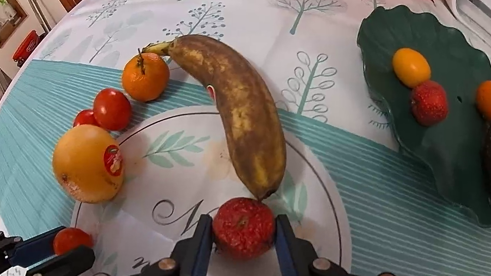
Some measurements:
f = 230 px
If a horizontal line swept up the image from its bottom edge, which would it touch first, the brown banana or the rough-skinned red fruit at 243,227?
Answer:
The rough-skinned red fruit.
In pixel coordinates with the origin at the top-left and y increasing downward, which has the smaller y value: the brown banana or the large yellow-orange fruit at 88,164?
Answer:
The brown banana.
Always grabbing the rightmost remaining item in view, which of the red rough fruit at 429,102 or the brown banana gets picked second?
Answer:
The brown banana.
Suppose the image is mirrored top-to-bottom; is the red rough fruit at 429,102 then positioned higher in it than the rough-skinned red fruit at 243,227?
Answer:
No.
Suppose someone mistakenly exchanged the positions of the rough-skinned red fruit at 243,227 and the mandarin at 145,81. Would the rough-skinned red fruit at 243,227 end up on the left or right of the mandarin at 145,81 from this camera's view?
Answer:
Left.
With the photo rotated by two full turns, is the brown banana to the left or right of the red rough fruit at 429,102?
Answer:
Left.
